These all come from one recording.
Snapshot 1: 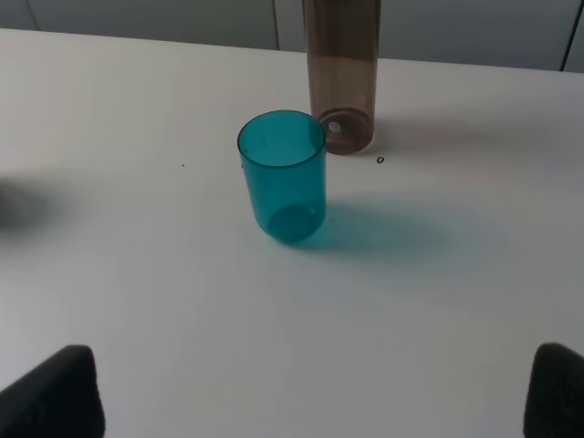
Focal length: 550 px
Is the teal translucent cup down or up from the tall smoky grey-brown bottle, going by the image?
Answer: Down.
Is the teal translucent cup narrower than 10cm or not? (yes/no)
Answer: Yes.
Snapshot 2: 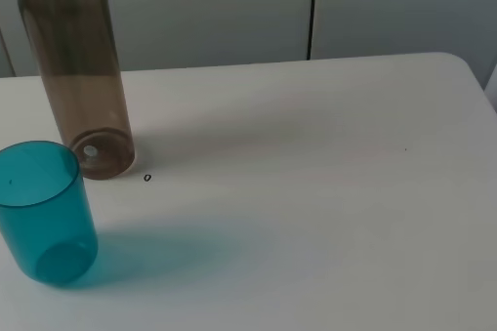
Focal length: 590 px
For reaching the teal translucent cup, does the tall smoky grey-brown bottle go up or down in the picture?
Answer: Down.
